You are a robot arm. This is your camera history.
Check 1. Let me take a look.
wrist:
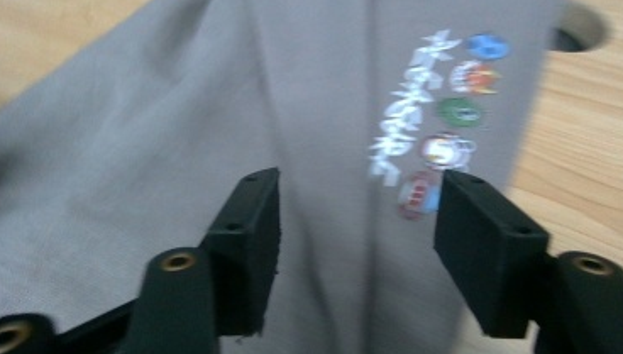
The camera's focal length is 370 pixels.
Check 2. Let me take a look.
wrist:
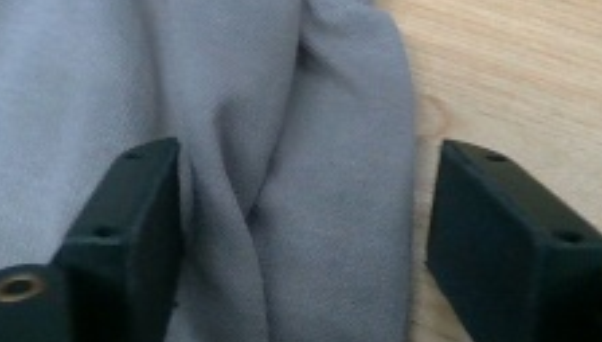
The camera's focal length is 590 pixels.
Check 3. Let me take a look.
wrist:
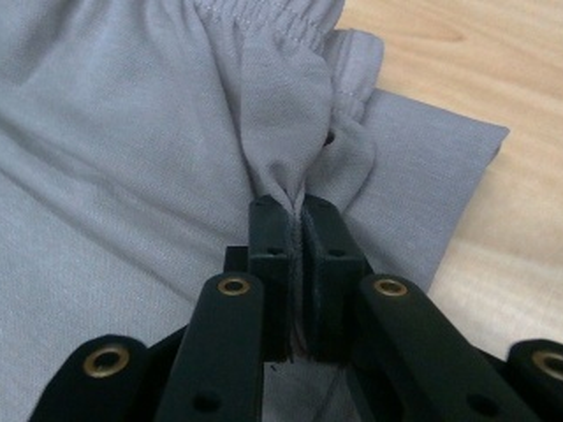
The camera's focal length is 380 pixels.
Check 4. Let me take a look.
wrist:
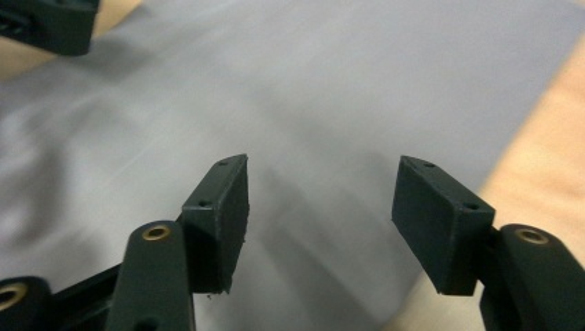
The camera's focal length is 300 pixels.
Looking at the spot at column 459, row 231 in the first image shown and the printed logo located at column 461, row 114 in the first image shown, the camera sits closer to the spot at column 459, row 231 in the first image shown.
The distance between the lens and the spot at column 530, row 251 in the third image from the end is 7.0 centimeters.
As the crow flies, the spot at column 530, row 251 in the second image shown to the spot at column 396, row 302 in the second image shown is 2.7 centimeters.
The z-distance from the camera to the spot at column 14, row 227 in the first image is 13.9 centimeters.
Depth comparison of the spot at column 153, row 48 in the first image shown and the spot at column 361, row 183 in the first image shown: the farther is the spot at column 153, row 48 in the first image shown.
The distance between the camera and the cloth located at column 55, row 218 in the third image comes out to 10.0 centimeters.
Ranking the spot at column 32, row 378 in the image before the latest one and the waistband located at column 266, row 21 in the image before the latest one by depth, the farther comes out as the waistband located at column 266, row 21 in the image before the latest one.
